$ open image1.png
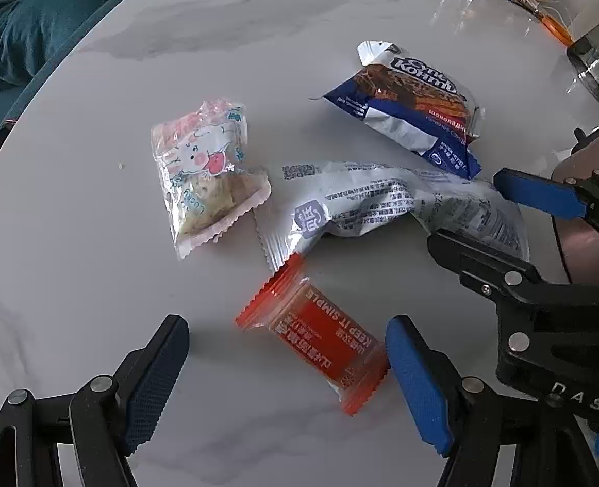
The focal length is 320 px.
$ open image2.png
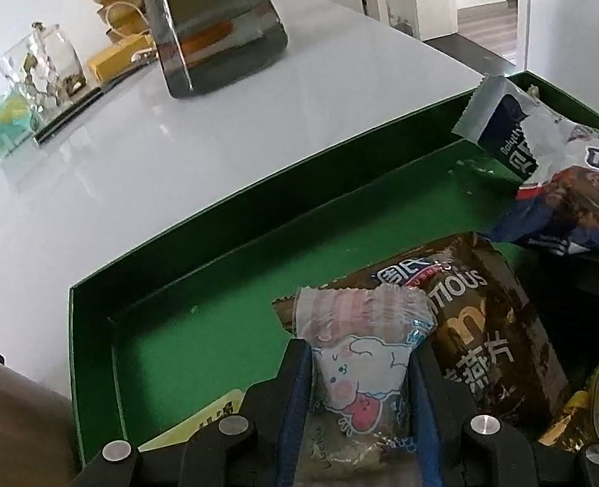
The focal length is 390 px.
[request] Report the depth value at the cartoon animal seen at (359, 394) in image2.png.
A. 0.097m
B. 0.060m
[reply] A
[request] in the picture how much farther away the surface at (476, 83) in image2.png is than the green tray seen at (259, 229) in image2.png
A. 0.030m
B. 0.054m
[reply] B
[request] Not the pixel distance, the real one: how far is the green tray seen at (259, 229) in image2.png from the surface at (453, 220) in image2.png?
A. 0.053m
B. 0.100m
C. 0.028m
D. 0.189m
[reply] B
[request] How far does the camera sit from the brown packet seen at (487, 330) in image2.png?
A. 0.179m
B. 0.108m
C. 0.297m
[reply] B
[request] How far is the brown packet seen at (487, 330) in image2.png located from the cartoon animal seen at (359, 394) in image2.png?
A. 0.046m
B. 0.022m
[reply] A
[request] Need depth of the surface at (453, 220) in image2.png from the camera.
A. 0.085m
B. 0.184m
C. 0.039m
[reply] B
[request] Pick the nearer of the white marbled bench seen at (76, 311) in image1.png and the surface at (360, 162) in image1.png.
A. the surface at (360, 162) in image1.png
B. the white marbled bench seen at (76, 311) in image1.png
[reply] B
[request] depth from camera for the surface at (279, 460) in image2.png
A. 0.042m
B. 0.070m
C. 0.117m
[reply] B
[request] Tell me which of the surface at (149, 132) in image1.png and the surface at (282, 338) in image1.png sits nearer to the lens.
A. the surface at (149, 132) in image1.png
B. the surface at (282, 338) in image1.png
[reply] B
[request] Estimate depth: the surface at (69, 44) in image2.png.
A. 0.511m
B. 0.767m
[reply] A
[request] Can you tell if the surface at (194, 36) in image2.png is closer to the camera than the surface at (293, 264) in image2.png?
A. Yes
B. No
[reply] B
